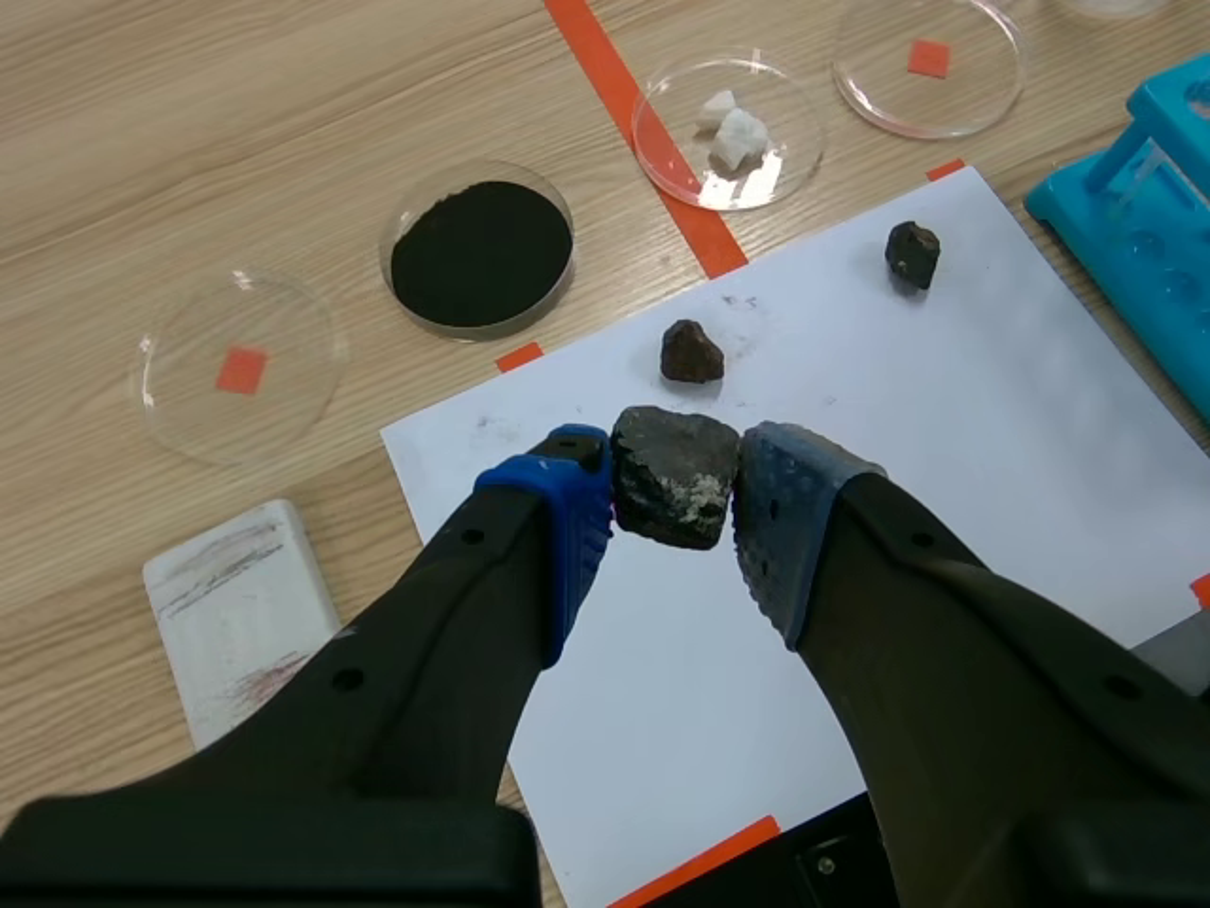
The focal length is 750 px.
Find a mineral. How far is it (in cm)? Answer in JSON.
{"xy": [672, 473], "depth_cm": 13.6}
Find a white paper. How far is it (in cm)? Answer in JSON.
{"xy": [946, 492], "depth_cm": 29.8}
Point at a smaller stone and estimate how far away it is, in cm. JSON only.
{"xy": [691, 352], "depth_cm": 30.4}
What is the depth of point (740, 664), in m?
0.281
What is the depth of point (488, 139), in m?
0.367
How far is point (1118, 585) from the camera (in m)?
0.283
